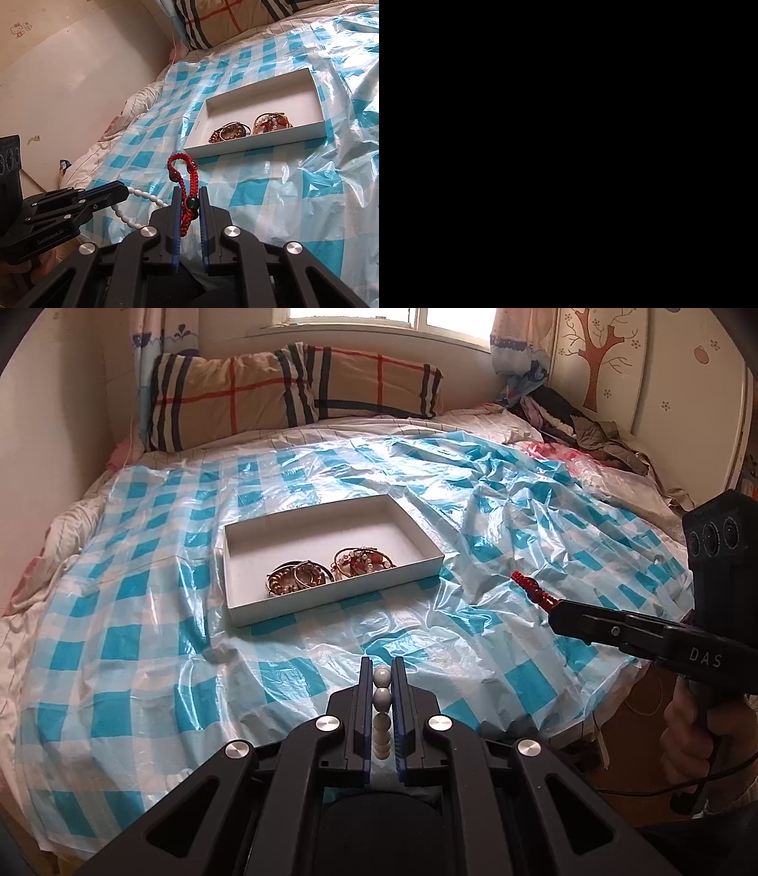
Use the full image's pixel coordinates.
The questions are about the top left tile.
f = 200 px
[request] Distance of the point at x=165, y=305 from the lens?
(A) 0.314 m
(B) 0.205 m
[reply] B
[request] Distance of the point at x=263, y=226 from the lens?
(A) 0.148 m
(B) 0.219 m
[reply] B
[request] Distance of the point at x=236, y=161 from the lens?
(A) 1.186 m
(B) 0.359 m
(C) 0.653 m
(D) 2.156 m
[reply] B
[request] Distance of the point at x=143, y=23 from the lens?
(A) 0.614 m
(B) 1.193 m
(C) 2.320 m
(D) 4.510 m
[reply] B
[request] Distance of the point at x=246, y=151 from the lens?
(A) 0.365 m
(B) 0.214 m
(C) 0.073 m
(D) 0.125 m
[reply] A
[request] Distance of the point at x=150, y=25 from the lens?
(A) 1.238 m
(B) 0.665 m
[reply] A
